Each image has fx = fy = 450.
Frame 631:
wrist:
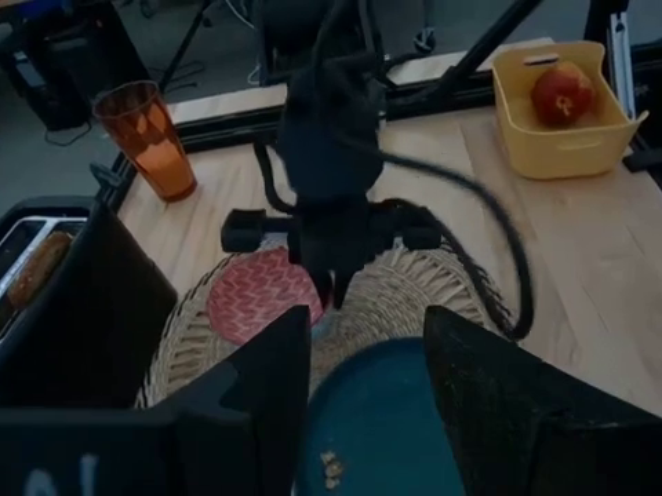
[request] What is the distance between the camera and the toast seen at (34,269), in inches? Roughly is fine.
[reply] About 15 inches.
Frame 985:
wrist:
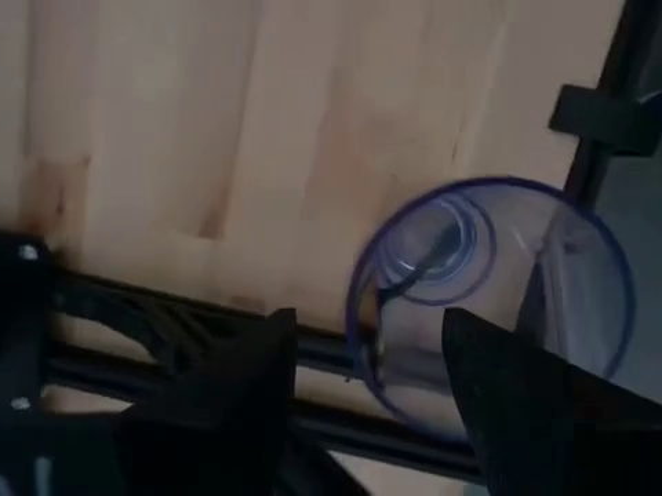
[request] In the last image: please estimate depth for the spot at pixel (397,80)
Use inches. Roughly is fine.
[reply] About 11 inches.
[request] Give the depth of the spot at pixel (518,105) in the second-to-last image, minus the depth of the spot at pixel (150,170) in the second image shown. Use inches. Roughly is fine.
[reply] 14 inches.
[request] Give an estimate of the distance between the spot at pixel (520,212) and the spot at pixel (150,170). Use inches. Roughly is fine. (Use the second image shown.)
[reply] About 9 inches.
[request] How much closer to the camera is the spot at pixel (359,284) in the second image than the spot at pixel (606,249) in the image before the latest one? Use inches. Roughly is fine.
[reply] 7 inches.
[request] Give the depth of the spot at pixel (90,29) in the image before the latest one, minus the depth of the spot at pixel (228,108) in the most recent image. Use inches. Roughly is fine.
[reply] 92 inches.
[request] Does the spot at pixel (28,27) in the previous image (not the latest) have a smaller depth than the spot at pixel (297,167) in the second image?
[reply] No.
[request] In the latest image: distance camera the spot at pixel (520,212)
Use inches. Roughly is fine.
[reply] About 11 inches.
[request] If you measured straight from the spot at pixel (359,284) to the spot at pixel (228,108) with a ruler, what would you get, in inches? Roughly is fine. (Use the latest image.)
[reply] About 5 inches.
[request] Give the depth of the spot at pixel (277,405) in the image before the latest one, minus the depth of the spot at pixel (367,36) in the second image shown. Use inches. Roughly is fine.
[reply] -8 inches.
